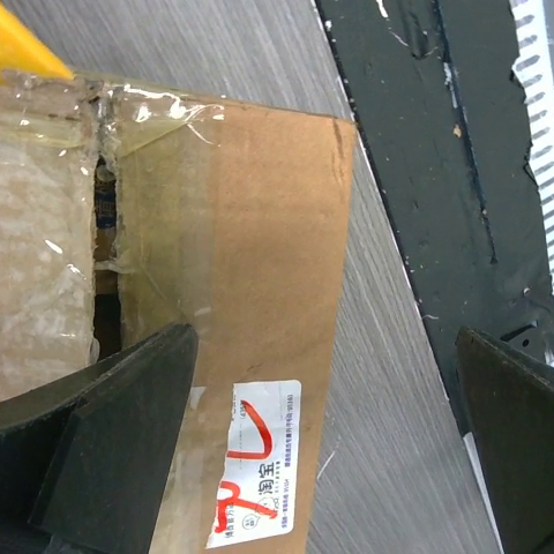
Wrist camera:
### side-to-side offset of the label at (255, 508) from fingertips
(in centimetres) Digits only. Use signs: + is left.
2.9

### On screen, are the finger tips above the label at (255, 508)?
yes

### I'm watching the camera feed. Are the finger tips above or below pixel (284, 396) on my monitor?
above

